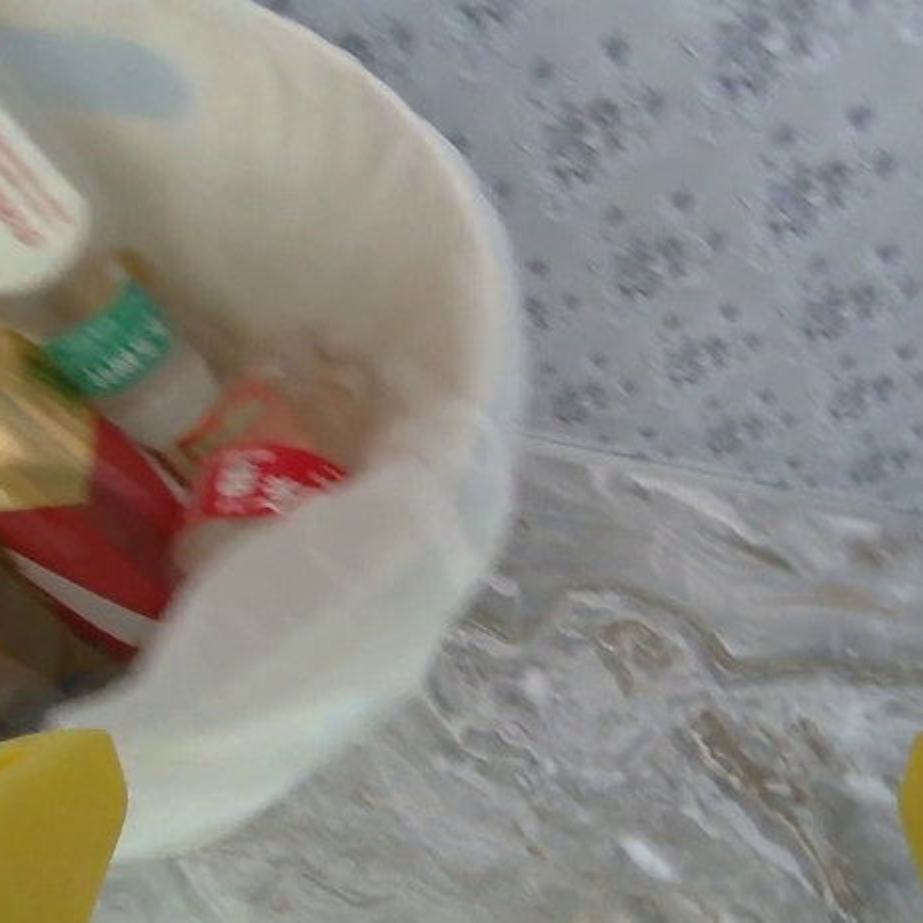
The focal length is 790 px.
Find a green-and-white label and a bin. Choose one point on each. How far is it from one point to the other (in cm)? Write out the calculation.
Green-and-white label: at (122, 340), depth ≈ 27.0 cm
Bin: at (282, 190), depth ≈ 29.5 cm
Gap across the image ≈ 7.8 cm
Depth gap = 29.5 − 27.0 = 2.5 cm
Distance = √(gap across the image² + depth gap²) = √(7.8² + 2.5²) = 8.2 cm
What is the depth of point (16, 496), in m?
0.269
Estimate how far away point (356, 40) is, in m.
0.341
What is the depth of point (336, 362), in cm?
33.1
